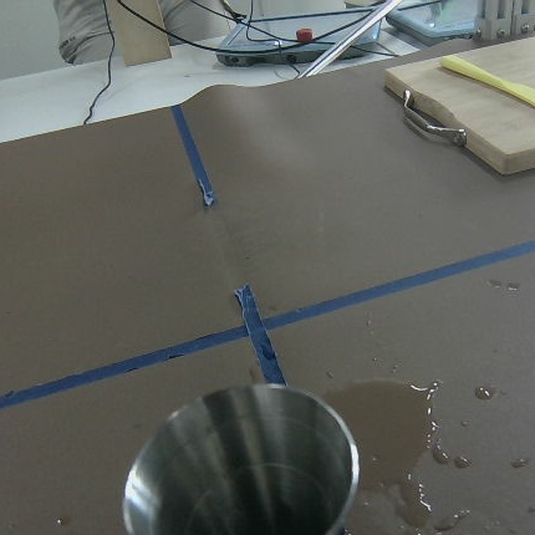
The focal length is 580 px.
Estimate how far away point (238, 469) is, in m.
0.156
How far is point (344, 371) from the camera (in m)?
0.297
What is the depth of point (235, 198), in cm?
45.2
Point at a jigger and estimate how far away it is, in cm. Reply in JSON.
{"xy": [241, 488], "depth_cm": 15.9}
